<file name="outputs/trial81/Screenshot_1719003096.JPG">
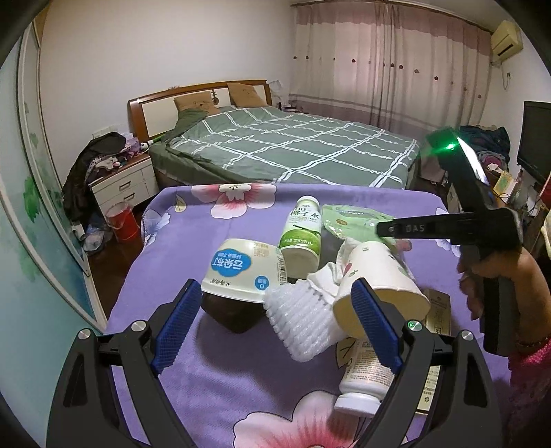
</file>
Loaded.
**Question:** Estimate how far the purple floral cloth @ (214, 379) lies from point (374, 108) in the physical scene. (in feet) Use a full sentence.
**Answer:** Point (374, 108) and the purple floral cloth @ (214, 379) sit about 10.3 feet from each other.

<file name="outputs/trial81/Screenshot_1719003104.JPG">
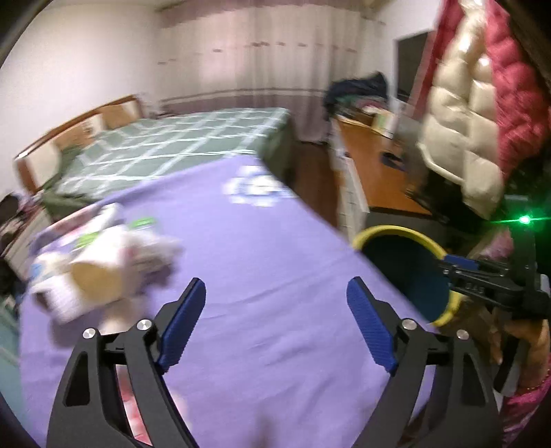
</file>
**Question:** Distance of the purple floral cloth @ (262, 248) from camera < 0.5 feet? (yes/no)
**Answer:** no

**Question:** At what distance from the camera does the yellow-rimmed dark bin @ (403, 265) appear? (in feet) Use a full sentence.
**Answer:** From the lens, the yellow-rimmed dark bin @ (403, 265) is about 1.3 feet away.

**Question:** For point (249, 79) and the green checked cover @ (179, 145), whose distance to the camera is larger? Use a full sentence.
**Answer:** Comparing how far point (249, 79) and the green checked cover @ (179, 145) are from the camera, the farther is point (249, 79).

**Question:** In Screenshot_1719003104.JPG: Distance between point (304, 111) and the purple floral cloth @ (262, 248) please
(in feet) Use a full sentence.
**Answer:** Point (304, 111) and the purple floral cloth @ (262, 248) are 9.1 feet apart.

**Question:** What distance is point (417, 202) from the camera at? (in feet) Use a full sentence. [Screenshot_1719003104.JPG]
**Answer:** The camera's distance to point (417, 202) comes out to 2.2 feet.

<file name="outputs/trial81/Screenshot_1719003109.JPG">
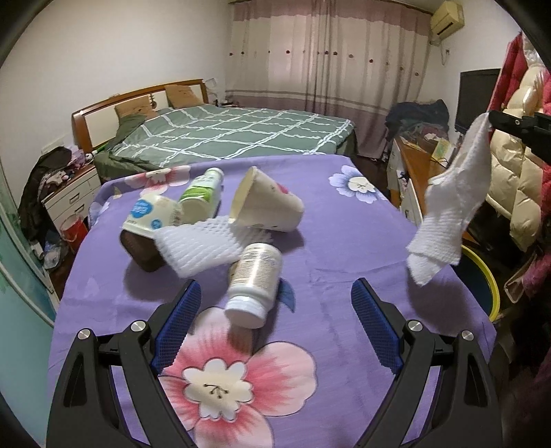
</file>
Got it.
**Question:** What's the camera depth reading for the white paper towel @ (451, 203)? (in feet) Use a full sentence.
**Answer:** The white paper towel @ (451, 203) sits 0.6 feet from the camera.

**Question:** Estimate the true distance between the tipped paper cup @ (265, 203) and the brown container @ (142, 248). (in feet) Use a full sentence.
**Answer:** The direct distance between the tipped paper cup @ (265, 203) and the brown container @ (142, 248) works out to 0.5 feet.

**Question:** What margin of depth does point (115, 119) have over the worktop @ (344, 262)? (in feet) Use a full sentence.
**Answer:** The distance from the camera to point (115, 119) exceeds that to the worktop @ (344, 262) by 4.0 feet.

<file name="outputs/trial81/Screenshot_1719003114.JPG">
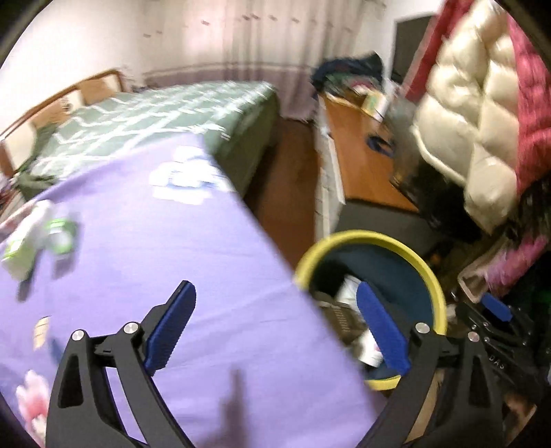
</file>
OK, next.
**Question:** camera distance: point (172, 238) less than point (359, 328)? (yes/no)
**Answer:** yes

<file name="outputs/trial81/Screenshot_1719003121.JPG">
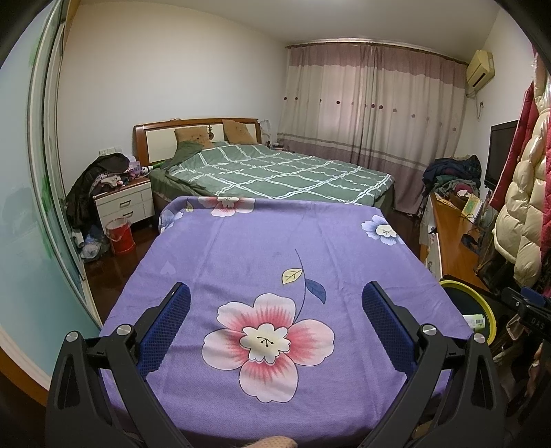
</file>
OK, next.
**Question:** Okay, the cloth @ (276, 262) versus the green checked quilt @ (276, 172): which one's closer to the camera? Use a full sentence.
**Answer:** Between the cloth @ (276, 262) and the green checked quilt @ (276, 172), the one more in the foreground is the cloth.

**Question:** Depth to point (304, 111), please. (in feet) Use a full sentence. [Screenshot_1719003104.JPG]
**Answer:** Relative to the camera, point (304, 111) sits at a depth of 8.3 feet.

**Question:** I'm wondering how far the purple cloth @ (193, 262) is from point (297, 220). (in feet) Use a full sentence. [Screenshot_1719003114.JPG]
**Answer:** Point (297, 220) and the purple cloth @ (193, 262) are 3.9 feet apart.

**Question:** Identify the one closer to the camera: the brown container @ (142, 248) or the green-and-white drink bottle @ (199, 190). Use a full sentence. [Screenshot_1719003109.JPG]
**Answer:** Comparing the brown container @ (142, 248) with the green-and-white drink bottle @ (199, 190), the nearer to the camera is the brown container.

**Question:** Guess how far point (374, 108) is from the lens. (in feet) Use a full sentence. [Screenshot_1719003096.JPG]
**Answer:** Looking through the camera, point (374, 108) is about 7.6 feet away.

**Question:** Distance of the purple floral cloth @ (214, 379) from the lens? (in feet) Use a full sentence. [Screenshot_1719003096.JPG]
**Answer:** The distance from the camera to the purple floral cloth @ (214, 379) is 0.5 feet.

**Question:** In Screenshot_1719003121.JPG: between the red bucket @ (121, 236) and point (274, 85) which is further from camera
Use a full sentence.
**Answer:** In terms of distance to the camera, between the red bucket @ (121, 236) and point (274, 85) the larger belongs to point (274, 85).

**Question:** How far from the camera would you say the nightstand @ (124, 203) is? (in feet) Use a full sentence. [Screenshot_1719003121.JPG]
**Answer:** The camera is separated from the nightstand @ (124, 203) by 5.1 feet.

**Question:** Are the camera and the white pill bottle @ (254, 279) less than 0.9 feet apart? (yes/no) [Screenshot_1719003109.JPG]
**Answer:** yes

